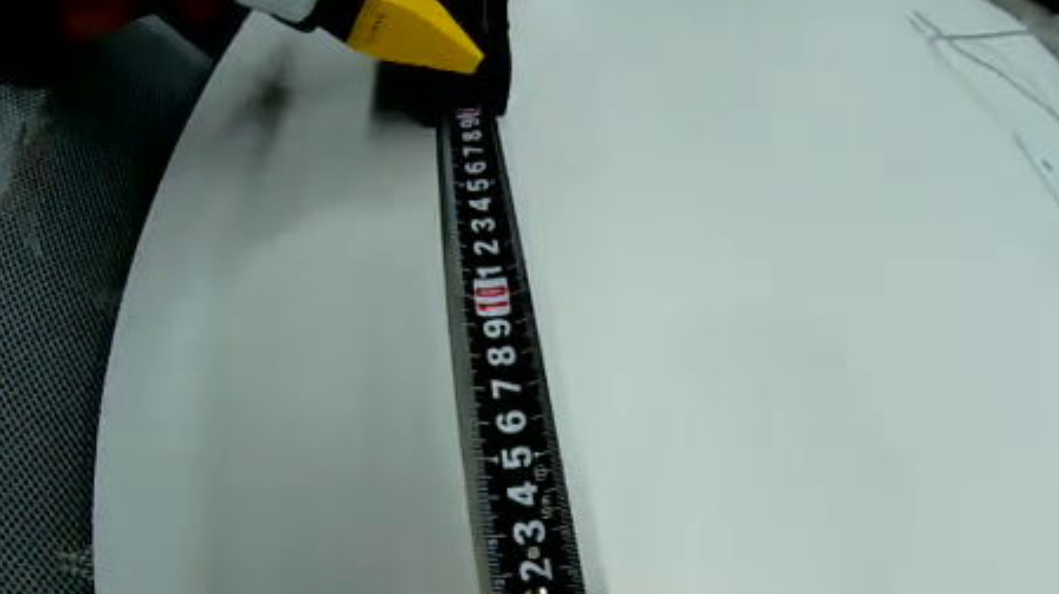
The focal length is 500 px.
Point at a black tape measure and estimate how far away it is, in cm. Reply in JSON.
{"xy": [515, 474], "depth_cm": 11.9}
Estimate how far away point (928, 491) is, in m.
0.128
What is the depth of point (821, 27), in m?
0.222
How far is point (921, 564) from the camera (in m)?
0.120
